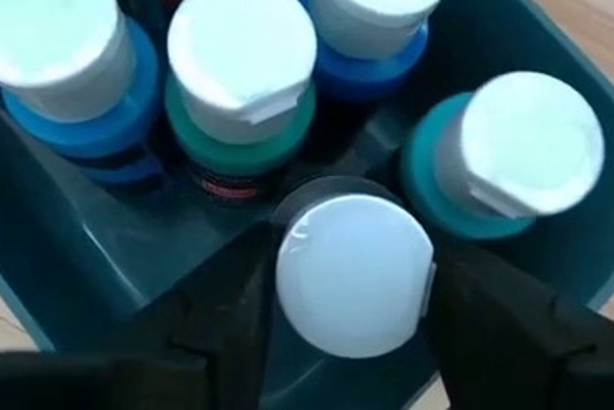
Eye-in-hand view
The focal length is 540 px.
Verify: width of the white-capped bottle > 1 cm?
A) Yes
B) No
A
